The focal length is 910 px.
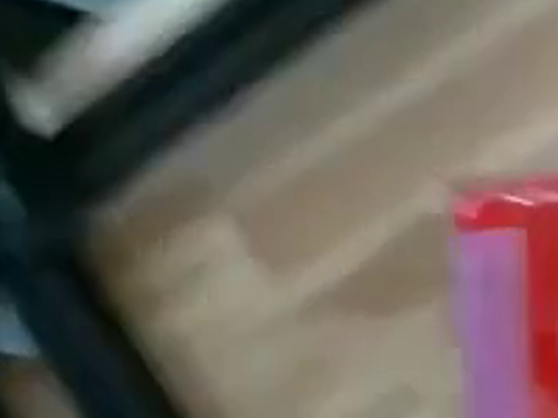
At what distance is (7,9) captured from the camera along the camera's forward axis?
11.55 inches

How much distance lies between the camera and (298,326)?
0.28 metres

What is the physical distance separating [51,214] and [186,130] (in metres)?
0.04

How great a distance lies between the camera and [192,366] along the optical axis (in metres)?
0.29

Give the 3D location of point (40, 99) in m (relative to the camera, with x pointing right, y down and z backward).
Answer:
(-0.065, -0.030, -0.292)

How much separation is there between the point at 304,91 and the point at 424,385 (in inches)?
3.64

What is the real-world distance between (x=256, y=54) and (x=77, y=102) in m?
0.06

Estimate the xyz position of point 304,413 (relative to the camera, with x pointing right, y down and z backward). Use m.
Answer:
(0.008, 0.062, -0.280)

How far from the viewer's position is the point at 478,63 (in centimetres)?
25.5

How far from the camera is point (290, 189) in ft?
0.92

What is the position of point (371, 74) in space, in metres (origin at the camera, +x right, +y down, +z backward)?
(0.027, -0.038, -0.268)

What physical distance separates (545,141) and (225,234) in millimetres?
100

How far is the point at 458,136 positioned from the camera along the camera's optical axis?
0.26 metres

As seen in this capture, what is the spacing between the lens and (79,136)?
11.41 inches

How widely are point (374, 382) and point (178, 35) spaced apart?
4.45 inches

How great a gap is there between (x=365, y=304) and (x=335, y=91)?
6.2 centimetres

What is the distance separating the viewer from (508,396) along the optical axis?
135 millimetres

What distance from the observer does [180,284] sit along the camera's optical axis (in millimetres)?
295
